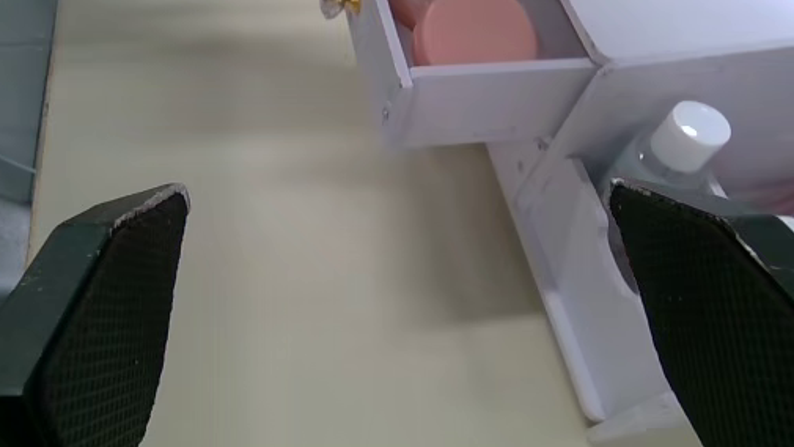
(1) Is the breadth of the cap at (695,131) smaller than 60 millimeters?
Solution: Yep
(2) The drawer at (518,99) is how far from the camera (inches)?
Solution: Close to 9.8 inches.
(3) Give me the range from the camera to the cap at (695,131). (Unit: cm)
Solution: It's roughly 23.1 centimeters from the lens.
